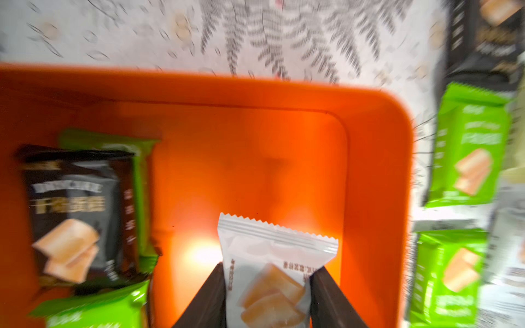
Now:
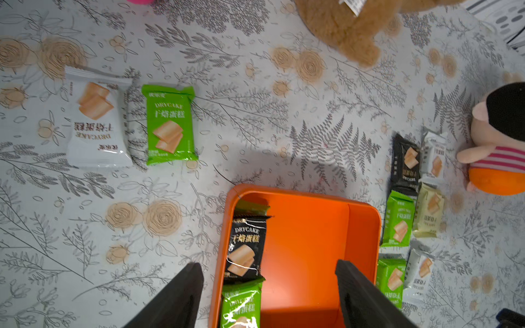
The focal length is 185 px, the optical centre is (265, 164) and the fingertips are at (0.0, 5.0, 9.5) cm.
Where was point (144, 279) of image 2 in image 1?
out of view
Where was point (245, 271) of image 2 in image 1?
[83, 272]
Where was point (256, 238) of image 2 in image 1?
[97, 203]
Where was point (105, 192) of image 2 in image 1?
out of view
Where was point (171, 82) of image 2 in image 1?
out of view
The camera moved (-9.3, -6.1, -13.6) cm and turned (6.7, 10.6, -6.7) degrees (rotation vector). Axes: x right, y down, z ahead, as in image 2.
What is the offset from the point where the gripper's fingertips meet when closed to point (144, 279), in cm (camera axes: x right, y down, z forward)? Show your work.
In image 1: out of view, so can't triangulate
Depth ~ 20.9 cm
Right of the camera ~ -13.7 cm
Down from the camera ~ 12.2 cm
From the fingertips = (right, down, depth) - fingertips = (-13.7, 12.2, 20.9) - (0.0, 5.0, 9.5) = (-13.7, 7.2, 11.4) cm
Would closing now pinch that exact spot? no
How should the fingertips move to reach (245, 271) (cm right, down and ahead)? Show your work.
In image 1: (83, 272)
Lens distortion: small
With the camera's turn undone = (83, 272) rotated by (-6.7, -10.6, 6.7) degrees = (-43, 305)
Disparity in x = -43 - 245 = -288 px
Pixels from centre = -43 - 265 = -308 px
Depth = (focal length * move right - pixels from centre * move ahead) / disparity = (185 * (-9.3) - (-308) * (-13.6)) / (-288) = (-1720.5 - 4188.8) / (-288) = -5909.3 / (-288) = 20.5 cm
Right of the camera ~ -2.2 cm
Down from the camera ~ 11.0 cm
From the fingertips = (right, down, depth) - fingertips = (-2.2, 11.0, 20.5) - (0.0, 5.0, 9.5) = (-2.2, 6.0, 11.0) cm
Would closing now pinch that exact spot? no
